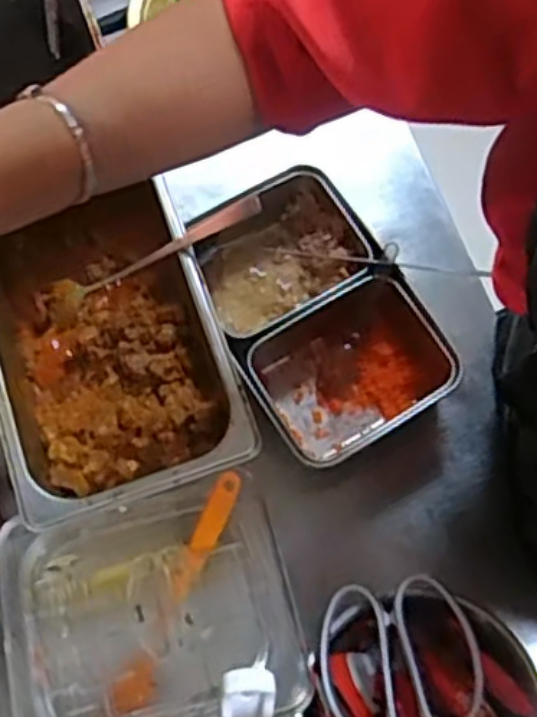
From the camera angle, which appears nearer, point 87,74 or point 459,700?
point 87,74

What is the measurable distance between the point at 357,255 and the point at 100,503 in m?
0.283

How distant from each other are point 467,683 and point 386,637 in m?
0.058

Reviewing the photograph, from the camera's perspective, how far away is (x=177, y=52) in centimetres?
39.5

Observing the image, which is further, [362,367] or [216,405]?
[362,367]

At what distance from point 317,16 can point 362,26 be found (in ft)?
0.086

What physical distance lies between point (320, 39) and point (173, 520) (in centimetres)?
31.7

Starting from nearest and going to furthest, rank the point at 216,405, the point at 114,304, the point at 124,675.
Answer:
the point at 124,675
the point at 216,405
the point at 114,304

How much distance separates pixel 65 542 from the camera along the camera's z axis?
539 mm

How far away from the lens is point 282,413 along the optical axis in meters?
0.657

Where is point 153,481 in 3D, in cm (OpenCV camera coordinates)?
(-7.6, 8.0, 54.9)

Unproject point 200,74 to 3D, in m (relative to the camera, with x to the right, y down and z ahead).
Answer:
(-0.033, -0.138, 0.397)

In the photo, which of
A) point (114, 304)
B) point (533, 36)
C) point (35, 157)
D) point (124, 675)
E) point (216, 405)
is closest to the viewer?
point (533, 36)

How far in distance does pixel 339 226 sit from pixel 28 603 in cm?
36.6

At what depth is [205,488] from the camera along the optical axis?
552 mm

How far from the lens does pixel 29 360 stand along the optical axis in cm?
62.9

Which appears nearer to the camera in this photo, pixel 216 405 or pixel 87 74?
pixel 87 74

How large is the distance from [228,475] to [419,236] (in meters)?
0.297

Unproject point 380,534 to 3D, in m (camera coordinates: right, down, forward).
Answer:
(0.084, 0.132, 0.627)

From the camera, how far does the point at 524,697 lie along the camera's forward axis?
19.65 inches

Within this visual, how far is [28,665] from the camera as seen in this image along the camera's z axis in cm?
50.8

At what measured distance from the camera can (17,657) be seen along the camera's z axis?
512 millimetres

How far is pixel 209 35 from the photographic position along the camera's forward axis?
0.397 m
